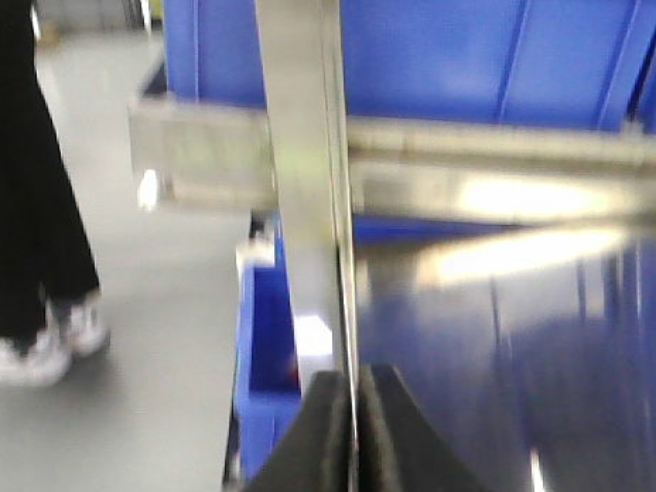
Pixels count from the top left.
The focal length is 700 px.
Measured from the camera, the spot at (9, 190) is one hundred forty-two centimetres away.
Between the spot at (417, 31) and the spot at (208, 283), the one that comes first in depth is the spot at (417, 31).
The distance from the camera to the spot at (180, 335) comes out to one hundred seventy centimetres.
Of the spot at (208, 115) and the spot at (362, 444), the one with the larger depth is the spot at (208, 115).
